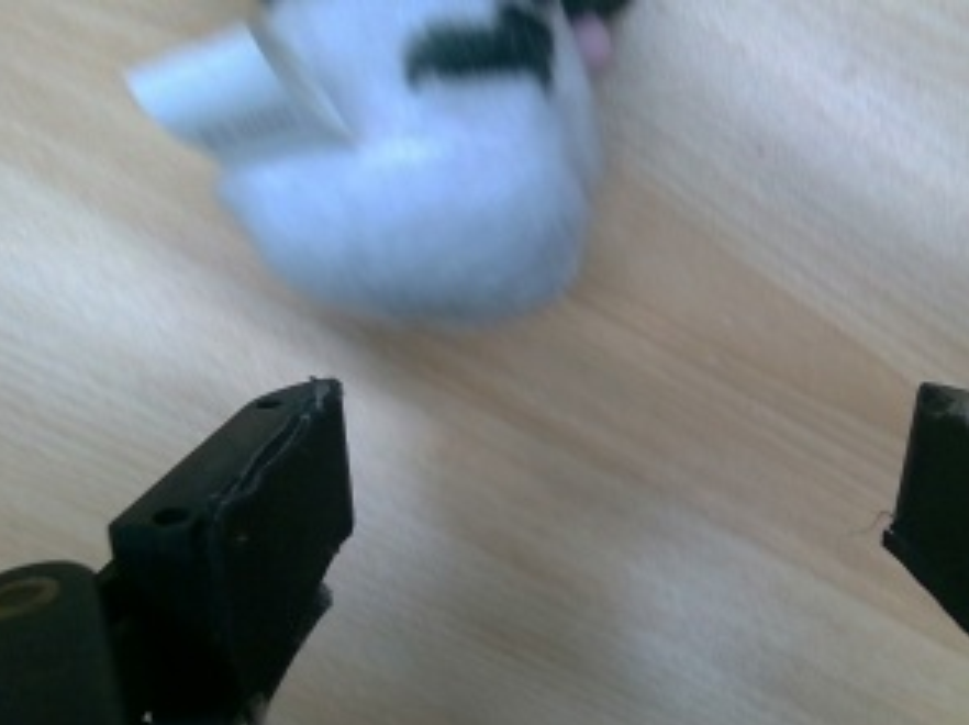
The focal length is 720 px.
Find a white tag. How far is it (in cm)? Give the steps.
Pixel: (232, 93)
Edge pixels: (173, 132), (311, 76)
Size in the image = sqrt((311 - 173)^2 + (132 - 76)^2) = 149 px
Real size: about 1.7 cm
Depth = focal length * real size / size in the image = 720 * 1.7 / 149 = 8.2 cm
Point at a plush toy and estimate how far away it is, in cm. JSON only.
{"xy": [407, 189], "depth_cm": 8.5}
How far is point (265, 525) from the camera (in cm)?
7.3
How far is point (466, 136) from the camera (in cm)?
8.6
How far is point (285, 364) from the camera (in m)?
0.142
